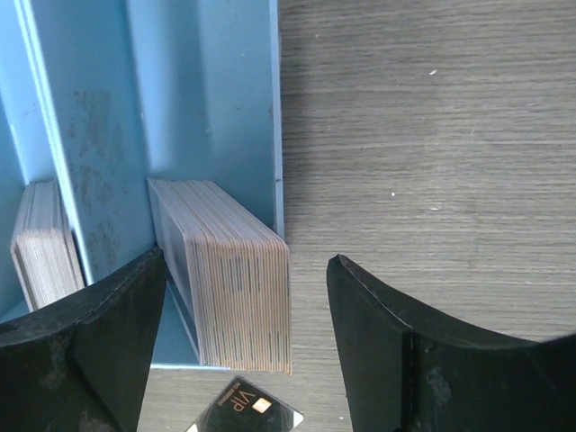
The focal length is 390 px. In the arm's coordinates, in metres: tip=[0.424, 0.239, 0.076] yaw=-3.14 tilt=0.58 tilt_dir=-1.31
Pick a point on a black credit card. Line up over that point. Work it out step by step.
Black credit card: pixel (244, 409)
Spot straight below the gripper: (245, 261)
Error right in the picture: about -0.013 m
Error up in the picture: about -0.141 m
Picture right, in the arm's axes = (cos(yaw), sin(yaw)) = (cos(-3.14), sin(-3.14)) = (-1.000, -0.002)
Picture up, in the arm's axes = (-sin(yaw), cos(yaw)) = (0.002, -1.000)
Move = error right * picture right + error up * picture up = -0.013 * (-1.000, -0.002) + (-0.141) * (0.002, -1.000) = (0.013, 0.141) m
Target = tip + move = (0.424, 0.239) + (0.013, 0.141) = (0.437, 0.380) m
Length of the move = sqrt(0.013^2 + 0.141^2) = 0.142 m
Lined up before the move (within 0.02 m)? 0.142 >= 0.02, so no
